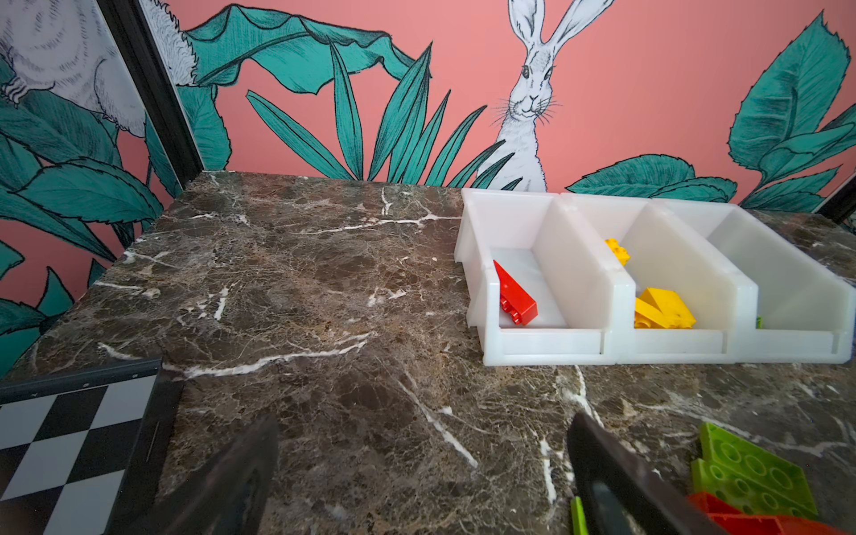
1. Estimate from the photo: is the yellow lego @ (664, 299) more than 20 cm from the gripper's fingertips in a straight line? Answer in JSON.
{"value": true}
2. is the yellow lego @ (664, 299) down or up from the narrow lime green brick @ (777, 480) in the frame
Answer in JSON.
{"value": "up"}
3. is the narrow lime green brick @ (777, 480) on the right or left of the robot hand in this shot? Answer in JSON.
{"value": "right"}
